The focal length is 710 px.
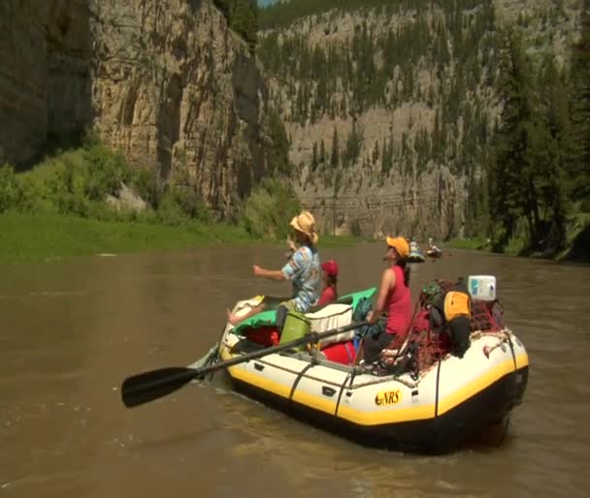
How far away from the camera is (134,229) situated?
30.0 meters

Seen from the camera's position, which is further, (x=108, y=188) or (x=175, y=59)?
(x=175, y=59)

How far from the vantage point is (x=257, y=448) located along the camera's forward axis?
5645mm

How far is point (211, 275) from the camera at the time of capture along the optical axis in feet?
65.2

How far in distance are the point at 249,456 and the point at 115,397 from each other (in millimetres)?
2049

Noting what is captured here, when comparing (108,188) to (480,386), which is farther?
(108,188)

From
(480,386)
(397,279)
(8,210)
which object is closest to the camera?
(480,386)

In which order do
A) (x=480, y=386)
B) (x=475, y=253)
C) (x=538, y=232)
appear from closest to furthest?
(x=480, y=386) → (x=538, y=232) → (x=475, y=253)

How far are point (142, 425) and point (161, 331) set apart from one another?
4.51 meters

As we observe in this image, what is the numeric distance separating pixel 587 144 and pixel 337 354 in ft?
83.5

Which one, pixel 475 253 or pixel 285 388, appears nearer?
pixel 285 388

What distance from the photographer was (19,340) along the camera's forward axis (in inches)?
376

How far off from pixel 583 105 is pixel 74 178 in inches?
877

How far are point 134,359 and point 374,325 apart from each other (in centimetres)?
330

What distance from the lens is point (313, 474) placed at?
16.8 ft

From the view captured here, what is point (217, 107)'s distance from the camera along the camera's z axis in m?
47.5

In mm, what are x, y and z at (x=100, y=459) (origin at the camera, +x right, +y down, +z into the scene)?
(-1448, 1571, 5316)

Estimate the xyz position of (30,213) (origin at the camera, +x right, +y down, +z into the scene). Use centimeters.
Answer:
(-968, -130, 2616)

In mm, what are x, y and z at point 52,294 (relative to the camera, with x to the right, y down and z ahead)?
(-4812, 897, 14195)

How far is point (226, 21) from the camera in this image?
5131 cm

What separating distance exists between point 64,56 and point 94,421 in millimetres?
31479

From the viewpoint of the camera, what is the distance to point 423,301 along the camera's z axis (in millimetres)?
6102

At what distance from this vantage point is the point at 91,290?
15078mm
